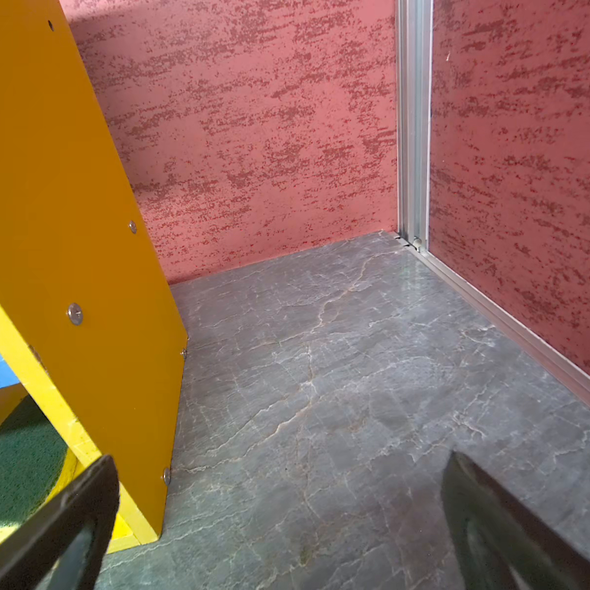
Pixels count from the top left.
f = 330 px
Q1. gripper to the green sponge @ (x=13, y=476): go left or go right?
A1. left

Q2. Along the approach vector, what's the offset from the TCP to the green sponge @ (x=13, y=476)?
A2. 0.083 metres

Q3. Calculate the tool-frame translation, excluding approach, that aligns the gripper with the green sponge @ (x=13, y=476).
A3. 0.177 metres left and 0.117 metres down

